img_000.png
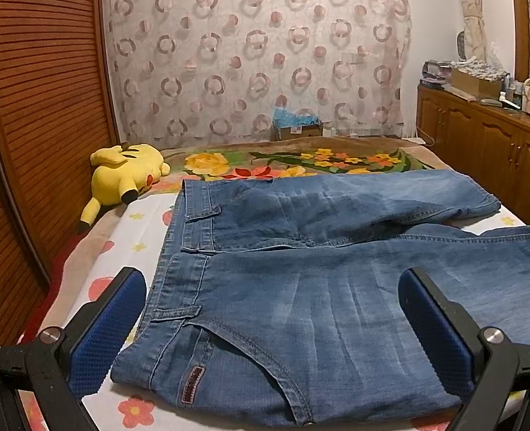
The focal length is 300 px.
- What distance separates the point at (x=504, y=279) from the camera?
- 0.27 meters.
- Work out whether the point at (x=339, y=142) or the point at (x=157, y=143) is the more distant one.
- The point at (x=157, y=143).
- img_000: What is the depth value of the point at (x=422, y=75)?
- 1.90 meters.
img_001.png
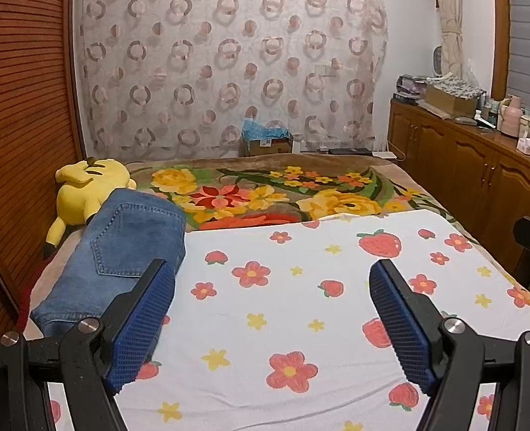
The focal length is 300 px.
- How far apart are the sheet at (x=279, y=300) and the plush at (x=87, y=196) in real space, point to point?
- 0.78 meters.
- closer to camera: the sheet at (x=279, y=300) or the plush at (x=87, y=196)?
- The sheet.
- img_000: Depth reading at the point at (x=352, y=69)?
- 1.90 meters.
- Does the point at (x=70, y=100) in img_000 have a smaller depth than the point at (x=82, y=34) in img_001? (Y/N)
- Y.
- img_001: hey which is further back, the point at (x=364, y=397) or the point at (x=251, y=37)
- The point at (x=251, y=37).
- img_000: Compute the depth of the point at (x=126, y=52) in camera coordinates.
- 1.72 meters.
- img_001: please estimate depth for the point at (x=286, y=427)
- 0.23 meters.
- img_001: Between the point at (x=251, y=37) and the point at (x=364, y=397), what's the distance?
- 2.03 meters.
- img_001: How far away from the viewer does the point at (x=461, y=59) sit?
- 1.57 meters.
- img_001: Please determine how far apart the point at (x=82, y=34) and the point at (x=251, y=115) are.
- 1.34 meters.
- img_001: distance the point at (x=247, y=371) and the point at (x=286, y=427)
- 0.07 meters.
